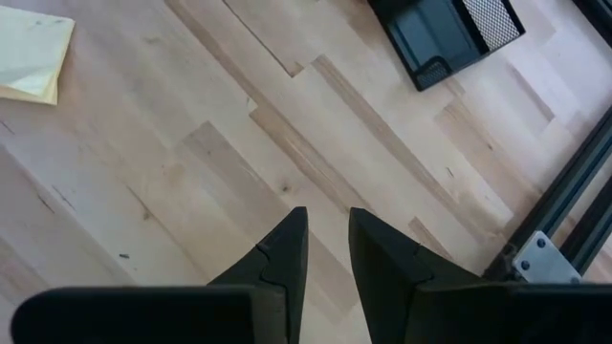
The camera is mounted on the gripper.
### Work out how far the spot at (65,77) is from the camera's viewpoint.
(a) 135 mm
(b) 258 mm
(b) 258 mm

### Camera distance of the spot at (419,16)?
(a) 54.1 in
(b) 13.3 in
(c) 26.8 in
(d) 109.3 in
(b) 13.3 in

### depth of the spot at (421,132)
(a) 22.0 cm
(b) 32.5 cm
(b) 32.5 cm

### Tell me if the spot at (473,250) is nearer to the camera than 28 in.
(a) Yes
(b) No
(a) Yes

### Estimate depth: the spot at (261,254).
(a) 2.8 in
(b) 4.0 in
(a) 2.8 in

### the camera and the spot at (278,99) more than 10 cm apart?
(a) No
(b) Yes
(b) Yes

